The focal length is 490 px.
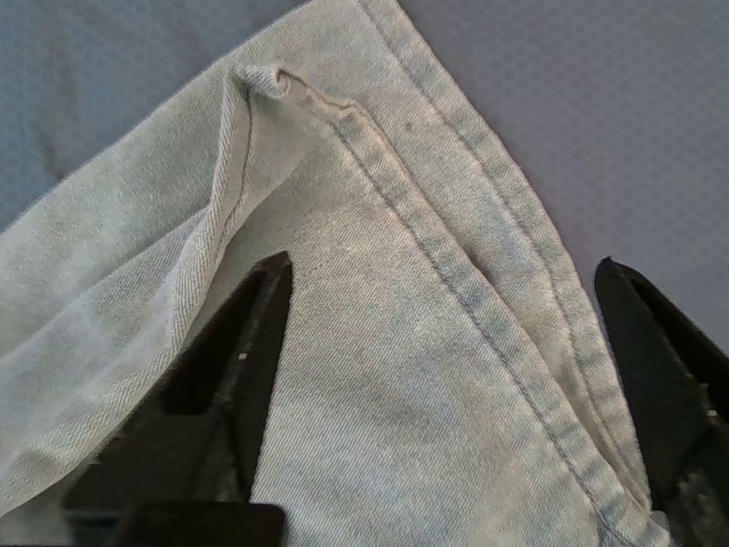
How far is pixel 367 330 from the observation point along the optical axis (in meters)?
0.215

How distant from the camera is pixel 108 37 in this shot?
231 mm

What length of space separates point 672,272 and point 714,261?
0.021 meters

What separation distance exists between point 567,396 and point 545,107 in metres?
0.134

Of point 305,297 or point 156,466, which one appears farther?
point 305,297

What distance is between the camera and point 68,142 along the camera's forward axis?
0.232 meters

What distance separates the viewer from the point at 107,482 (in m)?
0.062

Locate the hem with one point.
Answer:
(473, 291)

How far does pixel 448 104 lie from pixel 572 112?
0.195 feet

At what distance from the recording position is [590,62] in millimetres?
223

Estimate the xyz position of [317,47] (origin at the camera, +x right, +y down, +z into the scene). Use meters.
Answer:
(-0.022, -0.104, 0.227)

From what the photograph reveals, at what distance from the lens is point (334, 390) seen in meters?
0.211

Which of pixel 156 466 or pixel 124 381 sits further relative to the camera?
pixel 124 381

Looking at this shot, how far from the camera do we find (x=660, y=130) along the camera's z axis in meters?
0.220

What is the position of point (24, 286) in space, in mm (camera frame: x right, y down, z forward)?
(-149, 6, 224)

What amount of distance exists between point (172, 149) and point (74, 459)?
0.133m

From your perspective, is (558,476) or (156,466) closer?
(156,466)

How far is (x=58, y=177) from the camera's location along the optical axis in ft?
0.758
